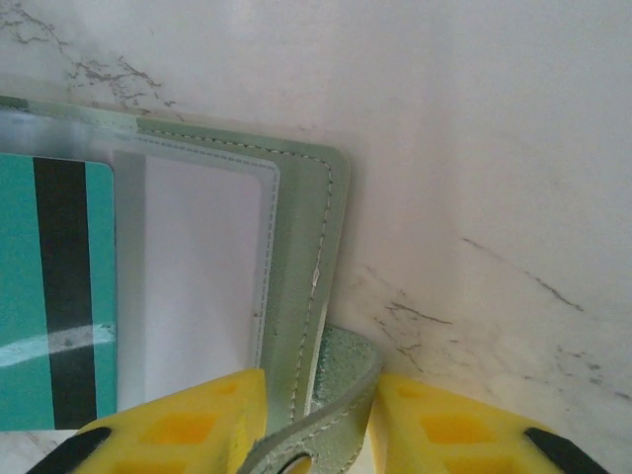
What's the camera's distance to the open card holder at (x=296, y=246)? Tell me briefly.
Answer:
Maybe 8.8 cm.
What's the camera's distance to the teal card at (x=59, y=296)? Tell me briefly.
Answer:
Maybe 11.3 cm.
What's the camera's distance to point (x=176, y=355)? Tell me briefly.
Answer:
Maybe 10.8 cm.
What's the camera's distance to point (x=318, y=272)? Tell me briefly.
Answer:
Maybe 8.8 cm.
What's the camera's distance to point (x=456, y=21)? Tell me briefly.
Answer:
Maybe 7.1 cm.
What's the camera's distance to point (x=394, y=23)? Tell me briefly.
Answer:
Maybe 7.5 cm.
